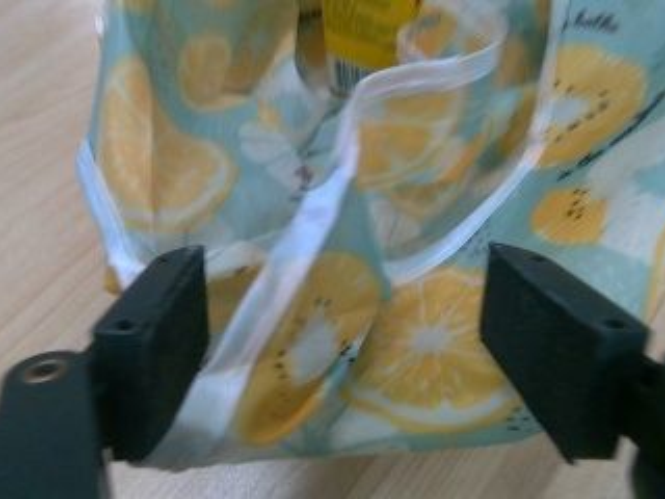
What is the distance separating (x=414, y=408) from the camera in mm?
126

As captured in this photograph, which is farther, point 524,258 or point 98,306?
point 98,306

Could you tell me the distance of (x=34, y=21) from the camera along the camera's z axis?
0.883 feet

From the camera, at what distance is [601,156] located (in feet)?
0.462

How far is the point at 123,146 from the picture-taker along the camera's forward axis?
0.120 metres

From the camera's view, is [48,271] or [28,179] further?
[28,179]

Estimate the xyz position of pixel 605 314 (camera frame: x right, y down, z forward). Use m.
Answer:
(0.042, 0.010, 0.072)

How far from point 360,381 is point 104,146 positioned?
0.319 ft

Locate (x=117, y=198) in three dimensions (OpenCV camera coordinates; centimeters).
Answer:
(-5.6, -1.3, 11.3)

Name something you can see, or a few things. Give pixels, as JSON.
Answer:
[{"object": "white-trimmed handle strap", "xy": [316, 219]}]

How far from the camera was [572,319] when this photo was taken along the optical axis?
2.87 inches

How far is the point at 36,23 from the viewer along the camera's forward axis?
26.8 centimetres

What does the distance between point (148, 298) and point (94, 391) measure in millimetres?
18

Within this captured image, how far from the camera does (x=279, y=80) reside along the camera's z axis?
181 mm

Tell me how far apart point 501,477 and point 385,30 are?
156 millimetres

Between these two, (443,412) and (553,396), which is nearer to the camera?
(553,396)

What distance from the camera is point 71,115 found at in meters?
0.226

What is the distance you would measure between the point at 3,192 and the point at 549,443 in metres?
0.248
